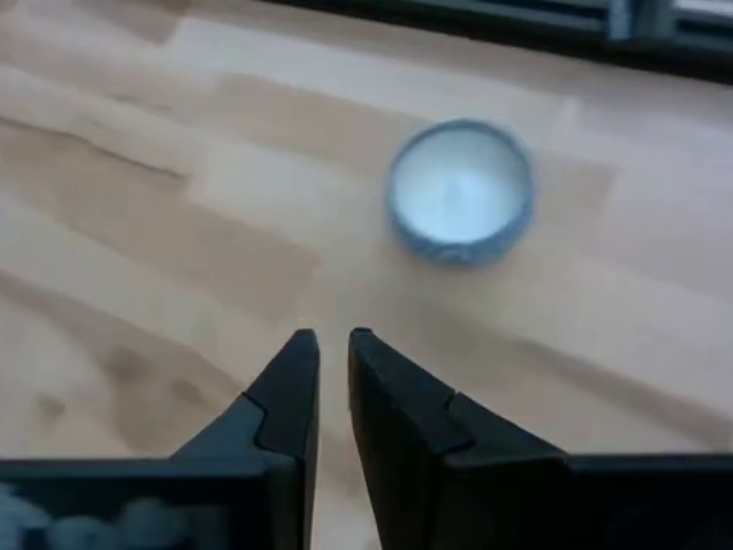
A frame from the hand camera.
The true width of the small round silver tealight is 60 mm.
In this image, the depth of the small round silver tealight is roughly 212 mm.
